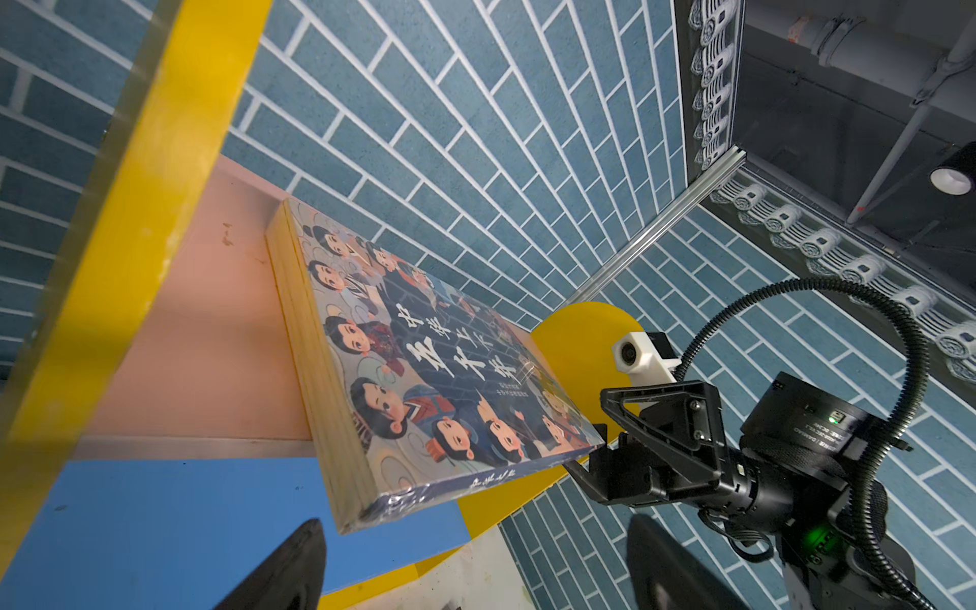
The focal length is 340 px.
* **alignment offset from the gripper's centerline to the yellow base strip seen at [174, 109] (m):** left by 0.06 / up by 0.09
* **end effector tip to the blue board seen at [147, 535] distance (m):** 0.35
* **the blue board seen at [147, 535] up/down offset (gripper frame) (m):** down by 0.18
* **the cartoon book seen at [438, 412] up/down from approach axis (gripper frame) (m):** down by 0.02
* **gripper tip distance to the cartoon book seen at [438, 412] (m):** 0.08
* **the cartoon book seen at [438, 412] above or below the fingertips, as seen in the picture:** above
